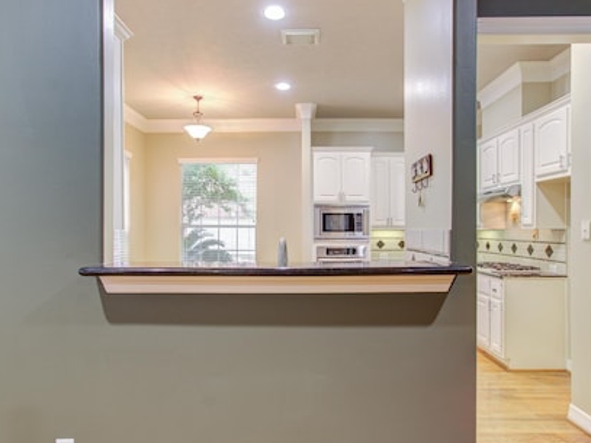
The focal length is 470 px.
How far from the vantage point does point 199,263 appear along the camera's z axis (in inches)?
78.3

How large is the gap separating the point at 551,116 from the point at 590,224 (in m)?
1.47

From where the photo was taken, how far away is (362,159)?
6.27 meters

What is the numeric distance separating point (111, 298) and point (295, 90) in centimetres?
402

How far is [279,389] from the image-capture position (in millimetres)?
1868

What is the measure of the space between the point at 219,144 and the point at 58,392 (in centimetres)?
537

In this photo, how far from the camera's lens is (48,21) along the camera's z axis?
1.88 meters

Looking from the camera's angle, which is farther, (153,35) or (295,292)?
(153,35)

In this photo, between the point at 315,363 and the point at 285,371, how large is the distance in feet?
0.41

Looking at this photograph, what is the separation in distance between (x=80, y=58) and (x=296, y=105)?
4.32 meters

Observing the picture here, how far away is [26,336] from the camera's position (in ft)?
6.12

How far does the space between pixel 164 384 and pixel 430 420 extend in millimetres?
1059

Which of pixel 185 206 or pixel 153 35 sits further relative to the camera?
pixel 185 206

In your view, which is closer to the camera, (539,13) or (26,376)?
(26,376)

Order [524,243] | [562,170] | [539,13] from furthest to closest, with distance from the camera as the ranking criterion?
[524,243], [562,170], [539,13]

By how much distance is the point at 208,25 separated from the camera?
3653mm

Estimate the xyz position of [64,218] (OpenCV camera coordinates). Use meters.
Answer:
(-0.91, -0.01, 1.87)

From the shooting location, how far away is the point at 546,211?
4.11 meters

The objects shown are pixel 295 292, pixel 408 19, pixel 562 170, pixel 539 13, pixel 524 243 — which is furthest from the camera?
pixel 524 243

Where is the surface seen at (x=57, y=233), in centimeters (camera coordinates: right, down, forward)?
(-94, 5, 187)

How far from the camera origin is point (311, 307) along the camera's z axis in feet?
6.11

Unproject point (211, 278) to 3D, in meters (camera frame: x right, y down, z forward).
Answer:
(-0.31, 0.21, 1.76)

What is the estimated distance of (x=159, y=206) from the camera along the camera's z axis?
6.96 meters
